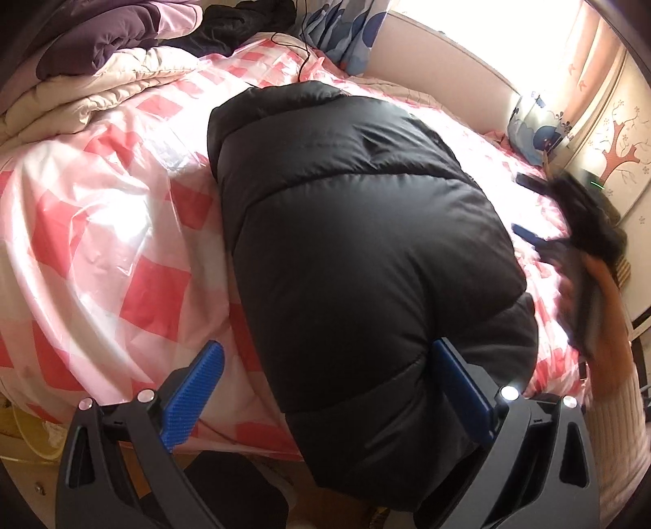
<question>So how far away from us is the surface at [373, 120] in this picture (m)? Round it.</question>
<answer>From where the picture was taken, the surface at [373, 120] is about 0.16 metres away.</answer>
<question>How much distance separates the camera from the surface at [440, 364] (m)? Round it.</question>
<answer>From the viewpoint of this photo, the surface at [440, 364] is 0.09 metres away.</answer>
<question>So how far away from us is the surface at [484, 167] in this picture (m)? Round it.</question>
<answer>The distance between the lens and the surface at [484, 167] is 0.70 metres.</answer>
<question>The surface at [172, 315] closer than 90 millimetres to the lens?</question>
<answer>no</answer>
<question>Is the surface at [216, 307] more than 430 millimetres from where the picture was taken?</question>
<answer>no</answer>
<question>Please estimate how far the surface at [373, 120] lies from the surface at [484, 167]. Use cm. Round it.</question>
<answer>The distance from the surface at [373, 120] to the surface at [484, 167] is 79 centimetres.</answer>
